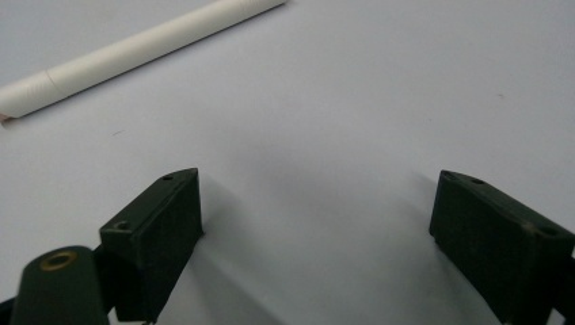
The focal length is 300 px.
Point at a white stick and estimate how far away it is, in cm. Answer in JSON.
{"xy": [49, 85], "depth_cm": 12.3}
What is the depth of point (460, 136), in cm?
11.9
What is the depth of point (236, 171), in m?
0.113
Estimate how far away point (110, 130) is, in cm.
12.2
